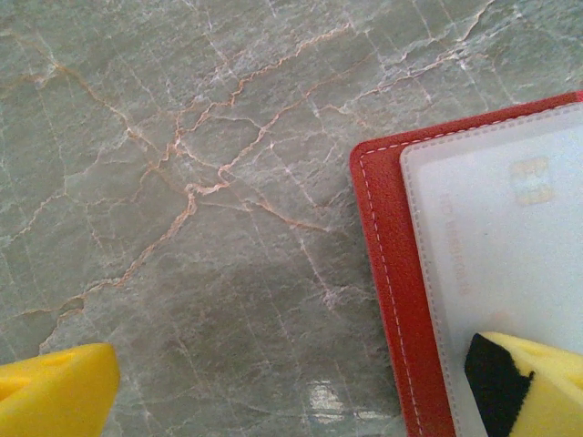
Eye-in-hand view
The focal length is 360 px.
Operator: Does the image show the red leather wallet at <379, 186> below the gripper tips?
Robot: no
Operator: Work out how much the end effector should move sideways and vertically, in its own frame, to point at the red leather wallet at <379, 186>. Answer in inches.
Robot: 0.9 in to the right / 1.5 in up
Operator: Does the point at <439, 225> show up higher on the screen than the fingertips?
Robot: yes
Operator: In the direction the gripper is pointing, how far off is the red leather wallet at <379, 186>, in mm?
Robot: 23 mm
